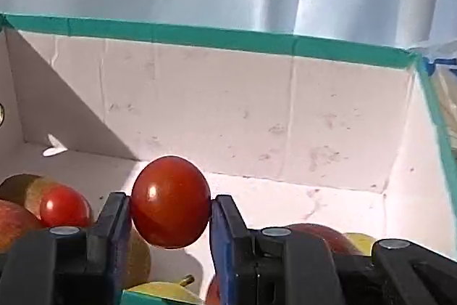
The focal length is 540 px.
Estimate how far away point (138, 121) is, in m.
0.377
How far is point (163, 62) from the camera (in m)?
0.351
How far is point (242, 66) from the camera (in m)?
0.336
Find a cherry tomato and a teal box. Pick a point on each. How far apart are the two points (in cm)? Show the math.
Cherry tomato: pixel (171, 192), depth ≈ 13.4 cm
Teal box: pixel (316, 131), depth ≈ 34.0 cm
Difference in the image plane ≈ 9.5 cm
Depth difference = 34.0 − 13.4 = 20.6 cm
Distance = √(difference in the image plane² + depth difference²) = √(9.5² + 20.6²) = 22.7 cm
